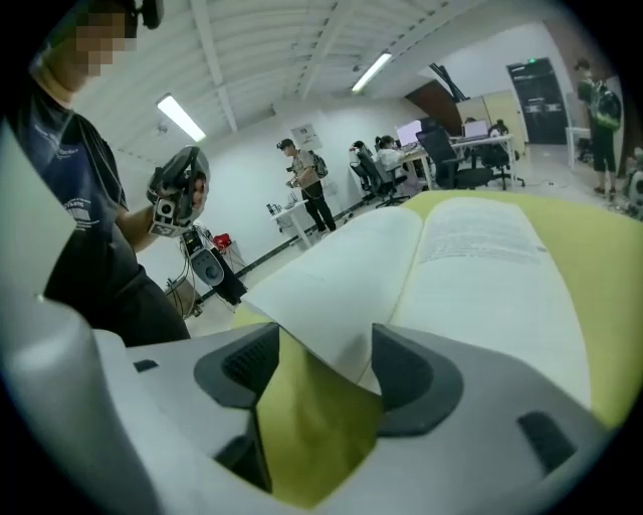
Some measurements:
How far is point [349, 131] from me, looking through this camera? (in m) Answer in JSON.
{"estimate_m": 3.10}
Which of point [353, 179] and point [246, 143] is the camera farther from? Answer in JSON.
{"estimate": "point [353, 179]"}
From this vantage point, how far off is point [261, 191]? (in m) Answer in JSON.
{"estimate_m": 2.94}
